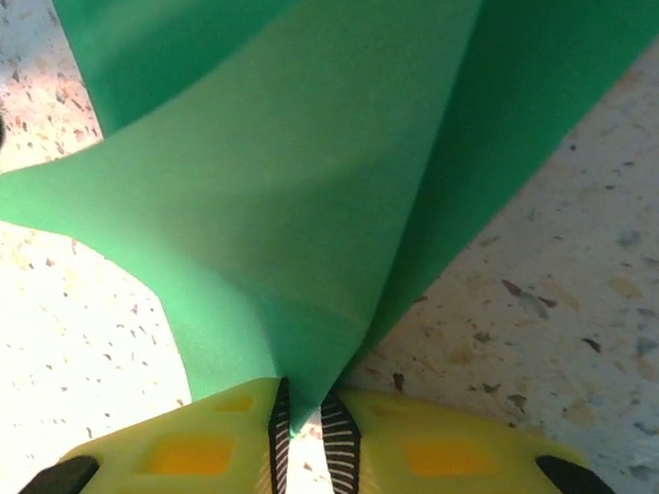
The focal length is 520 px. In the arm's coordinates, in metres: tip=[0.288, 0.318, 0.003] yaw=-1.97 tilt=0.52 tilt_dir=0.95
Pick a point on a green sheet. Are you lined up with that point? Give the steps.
Green sheet: pixel (366, 81)
Spot straight below the gripper: (315, 404)
Gap right in the image ≈ 0.010 m
Gap up in the image ≈ 0.058 m
Image right, in the arm's axes = (cos(yaw), sin(yaw)) = (cos(-1.97), sin(-1.97)) = (-0.389, -0.921)
Image up, in the arm's axes = (-sin(yaw), cos(yaw)) = (0.921, -0.389)
Move = gap right × image right + gap up × image up = 0.010 × (-0.389, -0.921) + 0.058 × (0.921, -0.389) = (0.050, -0.032) m
New position = tip + move = (0.288, 0.318) + (0.050, -0.032) = (0.338, 0.286) m
Distance to move = √(0.050² + (-0.032)²) = 0.059 m
Lined up (within 0.02 m)? 0.059 ≥ 0.02, so no
